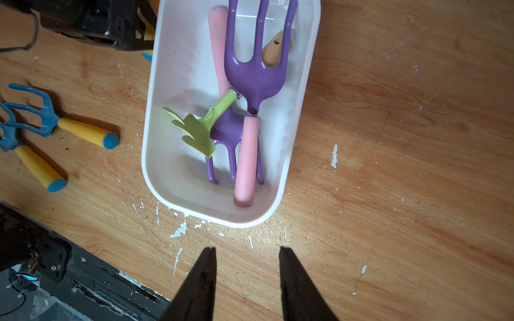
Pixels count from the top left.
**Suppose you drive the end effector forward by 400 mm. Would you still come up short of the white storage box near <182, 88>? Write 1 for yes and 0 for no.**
0

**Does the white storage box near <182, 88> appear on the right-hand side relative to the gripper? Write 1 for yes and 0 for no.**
0

